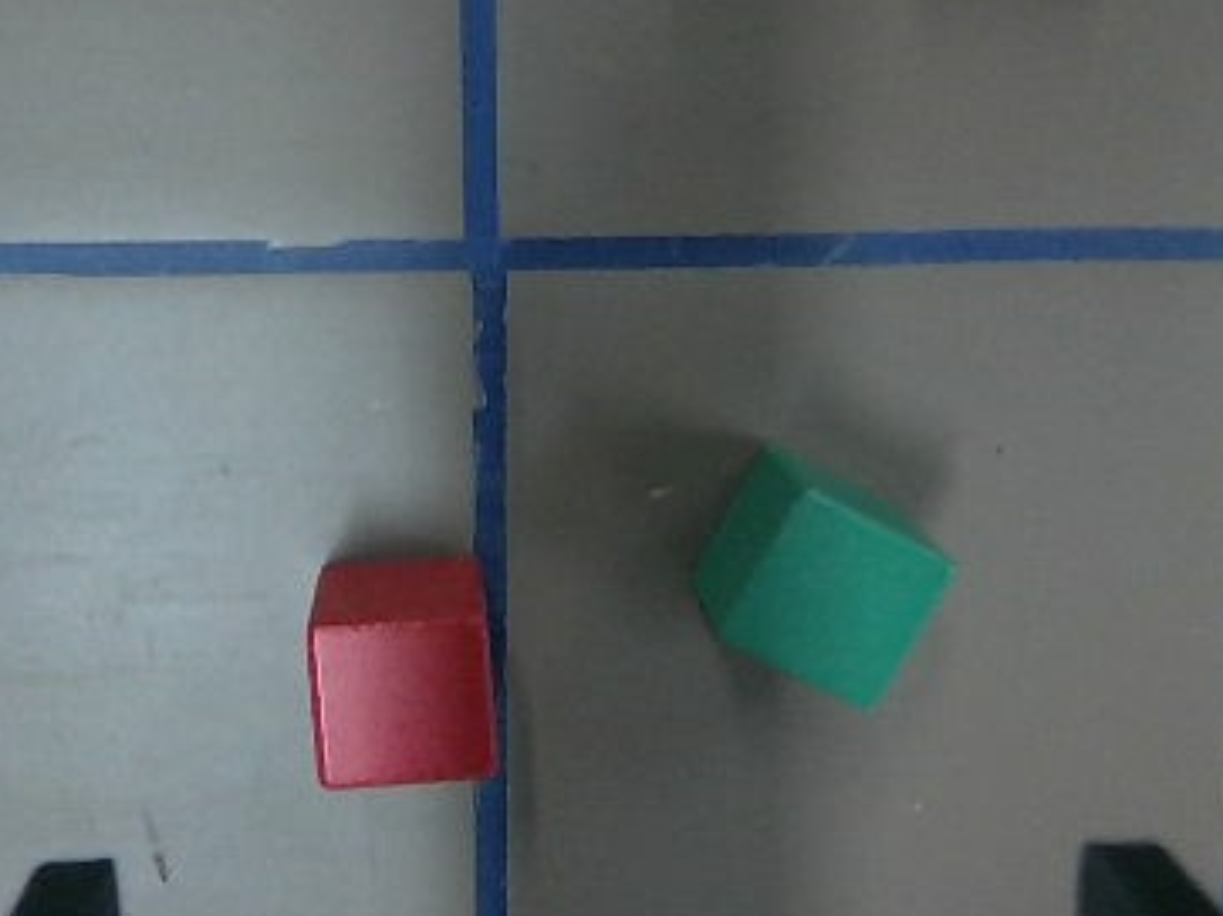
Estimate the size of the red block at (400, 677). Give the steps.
Real span ≈ 6.4 cm
Opposite edges: (392, 562), (408, 781)
Span in pixels = √((408 − 392)² + (781 − 562)²) = 220 px
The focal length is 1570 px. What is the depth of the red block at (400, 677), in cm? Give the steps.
Depth = focal length × real span ÷ span in pixels = 1570 × 6.4 ÷ 220 = 45.7 cm
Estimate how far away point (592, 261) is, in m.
0.457
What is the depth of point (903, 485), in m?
0.473
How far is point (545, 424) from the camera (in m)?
0.466
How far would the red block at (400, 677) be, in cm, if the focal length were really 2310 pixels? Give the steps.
Depth = focal length × real span ÷ span in pixels = 2310 × 6.4 ÷ 220 = 67.2 cm
